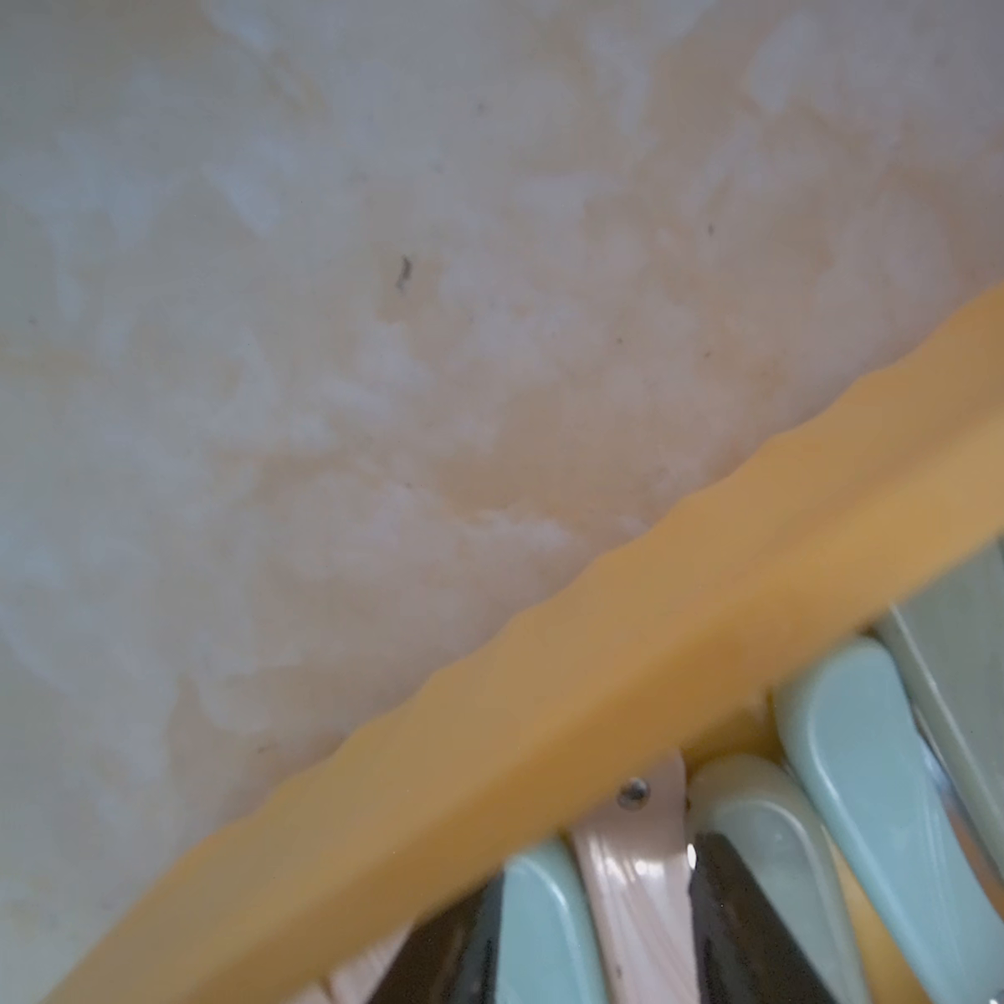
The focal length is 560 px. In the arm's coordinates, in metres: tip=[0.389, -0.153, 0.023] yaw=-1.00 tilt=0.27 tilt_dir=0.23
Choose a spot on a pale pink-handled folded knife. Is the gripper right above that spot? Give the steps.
Pale pink-handled folded knife: at (634, 856)
Going straight down, the gripper lands at: (574, 838)
Gap right in the picture ≈ 0.010 m
Gap up in the picture ≈ -0.003 m
Picture right, in the arm's axes = (cos(yaw), sin(yaw)) = (cos(-1.00), sin(-1.00)) = (0.540, -0.841)
Picture up, in the arm's axes = (-sin(yaw), cos(yaw)) = (0.841, 0.540)
Move = gap right × picture right + gap up × picture up = 0.010 × (0.540, -0.841) + (-0.003) × (0.841, 0.540) = (0.003, -0.010) m
Target = tip + move = (0.389, -0.153) + (0.003, -0.010) = (0.392, -0.163) m
Distance to move = √(0.003² + (-0.010)²) = 0.010 m
Lined up (within 0.02 m)? 0.010 < 0.02, so yes
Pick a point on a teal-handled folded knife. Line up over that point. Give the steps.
Teal-handled folded knife: at (540, 921)
Going straight down, the gripper lands at: (574, 838)
Gap right in the picture ≈ -0.006 m
Gap up in the picture ≈ -0.013 m
Picture right, in the arm's axes = (cos(yaw), sin(yaw)) = (cos(-1.00), sin(-1.00)) = (0.540, -0.841)
Picture up, in the arm's axes = (-sin(yaw), cos(yaw)) = (0.841, 0.540)
Move = gap right × picture right + gap up × picture up = -0.006 × (0.540, -0.841) + (-0.013) × (0.841, 0.540) = (-0.014, -0.002) m
Target = tip + move = (0.389, -0.153) + (-0.014, -0.002) = (0.375, -0.155) m
Distance to move = √((-0.014)² + (-0.002)²) = 0.014 m
Lined up before moving (within 0.02 m)? 0.014 < 0.02, so yes
